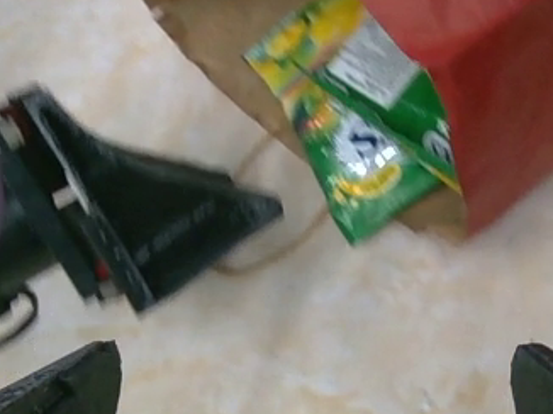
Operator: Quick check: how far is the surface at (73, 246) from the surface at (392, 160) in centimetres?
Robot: approx. 17.3 centimetres
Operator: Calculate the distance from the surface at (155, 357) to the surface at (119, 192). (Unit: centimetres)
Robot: approx. 15.1 centimetres
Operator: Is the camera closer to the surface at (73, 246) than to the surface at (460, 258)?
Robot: yes
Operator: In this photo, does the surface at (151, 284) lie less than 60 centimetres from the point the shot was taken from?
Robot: yes
